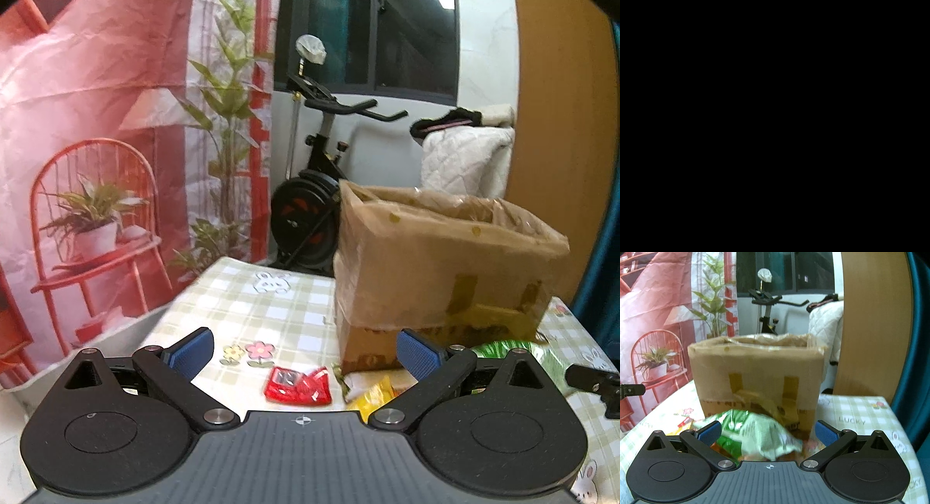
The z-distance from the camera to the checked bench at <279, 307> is 19.6 in.
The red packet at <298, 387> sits 13.3 in from the camera.
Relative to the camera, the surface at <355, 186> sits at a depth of 16.9 in.
